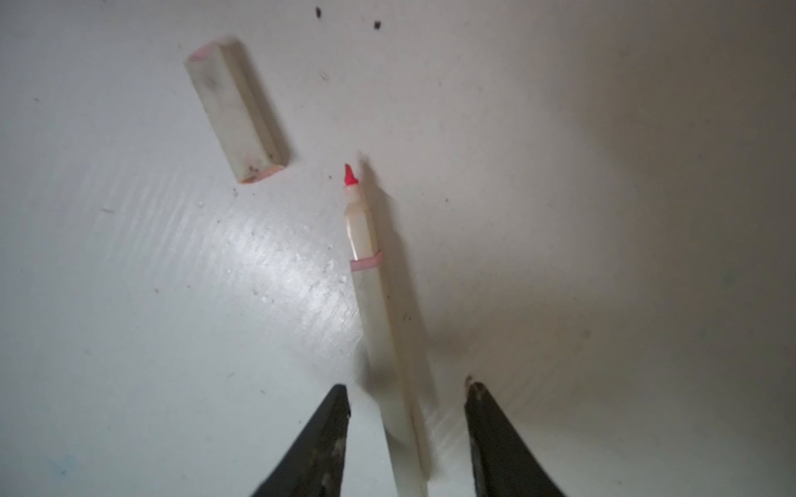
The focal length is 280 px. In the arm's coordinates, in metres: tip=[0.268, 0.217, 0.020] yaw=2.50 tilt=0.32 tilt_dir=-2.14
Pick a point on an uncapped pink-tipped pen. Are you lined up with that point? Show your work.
Uncapped pink-tipped pen: at (366, 279)
Going straight down, the gripper lands at: (405, 398)
Gap right in the picture ~ -0.012 m
Gap up in the picture ~ 0.040 m
Picture right, in the arm's axes = (cos(yaw), sin(yaw)) = (cos(2.50), sin(2.50)) = (-0.801, 0.598)
Picture up, in the arm's axes = (-sin(yaw), cos(yaw)) = (-0.598, -0.801)
Move = gap right * picture right + gap up * picture up = -0.012 * (-0.801, 0.598) + 0.040 * (-0.598, -0.801) = (-0.014, -0.039) m
Target = tip + move = (0.268, 0.217) + (-0.014, -0.039) = (0.254, 0.178) m
Distance to move = sqrt((-0.014)**2 + (-0.039)**2) = 0.041 m
Lined up (within 0.02 m)? 0.041 >= 0.02, so no
